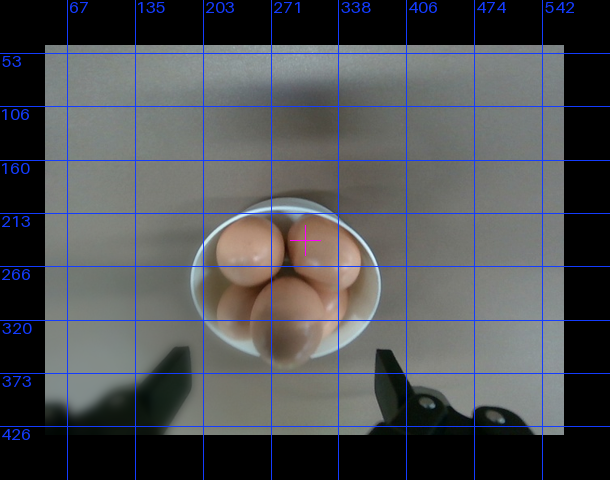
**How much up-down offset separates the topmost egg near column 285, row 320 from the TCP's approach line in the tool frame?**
12 millimeters up

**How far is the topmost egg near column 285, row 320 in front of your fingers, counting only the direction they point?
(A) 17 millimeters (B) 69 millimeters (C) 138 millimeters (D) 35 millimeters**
A

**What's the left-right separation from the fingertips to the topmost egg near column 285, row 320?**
1 millimeter to the left

